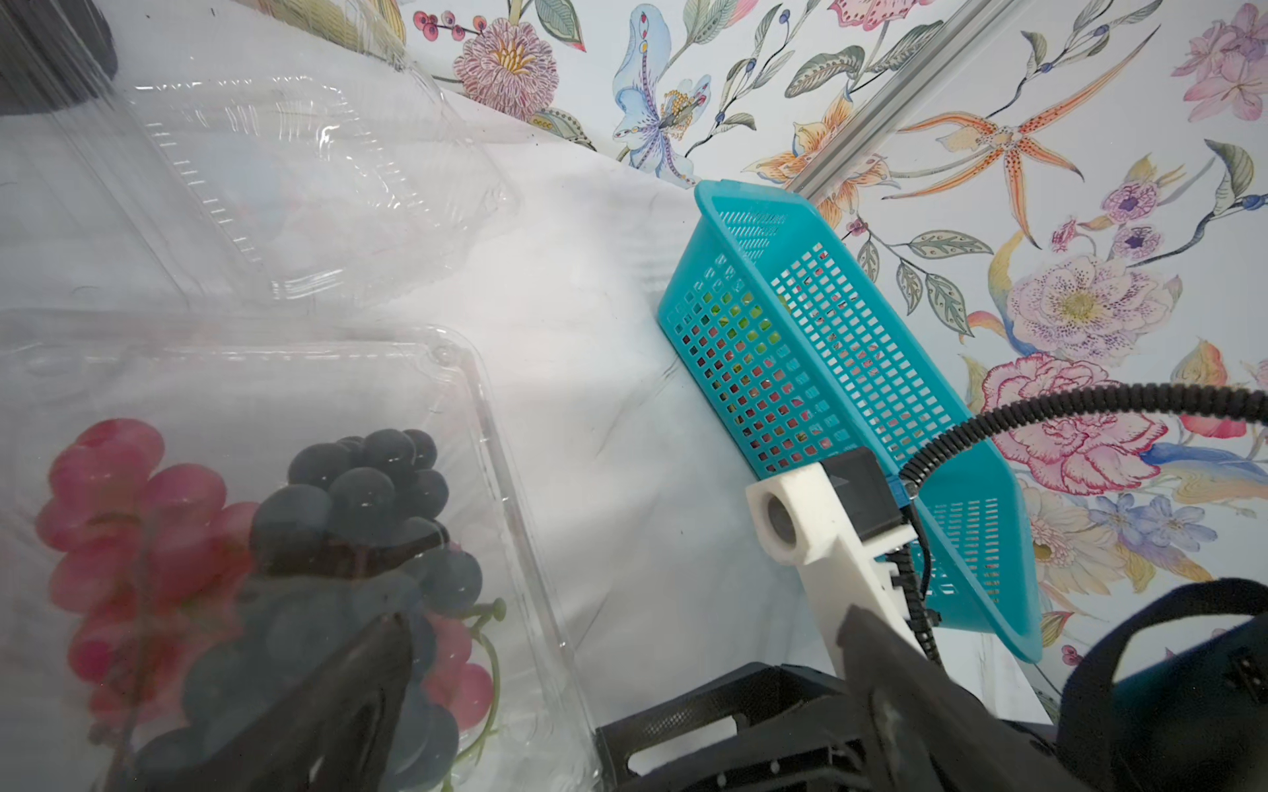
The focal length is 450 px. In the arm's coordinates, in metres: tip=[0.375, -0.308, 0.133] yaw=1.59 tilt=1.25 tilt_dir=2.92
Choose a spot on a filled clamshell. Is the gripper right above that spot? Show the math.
Filled clamshell: at (473, 384)
Going straight down, the gripper lands at: (446, 702)
Gap right in the image ~ -0.021 m (measured in the arm's xy plane; from this camera angle, the point appears right of the landing spot)
Gap up in the image ~ 0.137 m
Image right, in the arm's axes = (cos(yaw), sin(yaw)) = (cos(1.59), sin(1.59)) = (-0.019, 1.000)
Image up, in the arm's axes = (-sin(yaw), cos(yaw)) = (-1.000, -0.019)
Move = gap right * image right + gap up * image up = -0.021 * (-0.019, 1.000) + 0.137 * (-1.000, -0.019) = (-0.137, -0.024) m
Target = tip + move = (0.375, -0.308) + (-0.137, -0.024) = (0.238, -0.332) m
Length of the move = sqrt((-0.137)**2 + (-0.024)**2) = 0.139 m
Lined up (within 0.02 m)? 0.139 >= 0.02, so no
